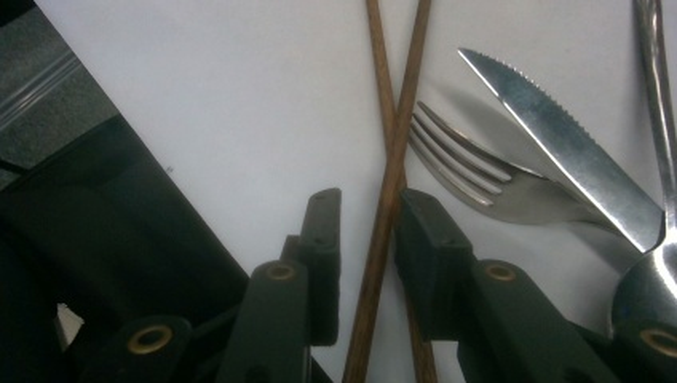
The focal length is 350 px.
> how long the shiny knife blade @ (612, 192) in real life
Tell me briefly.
Around 8.2 cm long.
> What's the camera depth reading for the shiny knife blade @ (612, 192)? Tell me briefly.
The camera is 10.8 cm from the shiny knife blade @ (612, 192).
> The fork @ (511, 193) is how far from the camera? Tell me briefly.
Roughly 12.3 cm.
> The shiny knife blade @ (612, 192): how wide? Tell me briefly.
Something like 1.4 cm.
